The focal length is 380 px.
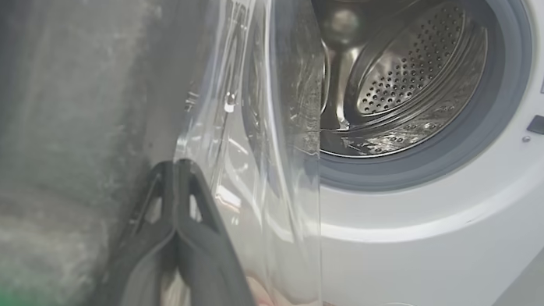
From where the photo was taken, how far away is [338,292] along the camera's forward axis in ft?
2.248

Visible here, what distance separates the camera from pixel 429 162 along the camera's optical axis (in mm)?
581

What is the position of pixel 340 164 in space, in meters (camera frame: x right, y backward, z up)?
(0.099, -0.610, -0.017)

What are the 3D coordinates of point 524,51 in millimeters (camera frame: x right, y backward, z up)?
(286, -493, 116)

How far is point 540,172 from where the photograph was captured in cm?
55.7

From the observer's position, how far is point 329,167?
59.9cm

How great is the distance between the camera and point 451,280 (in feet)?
2.137

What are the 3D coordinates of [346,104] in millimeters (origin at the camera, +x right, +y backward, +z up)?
(165, -935, 111)

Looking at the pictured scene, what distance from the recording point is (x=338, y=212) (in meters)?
0.623

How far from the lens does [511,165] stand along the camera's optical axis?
567 millimetres

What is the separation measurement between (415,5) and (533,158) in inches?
15.59

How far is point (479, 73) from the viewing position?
0.542m

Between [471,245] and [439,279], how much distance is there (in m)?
0.079

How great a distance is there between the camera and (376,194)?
606 millimetres

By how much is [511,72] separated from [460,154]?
119 millimetres
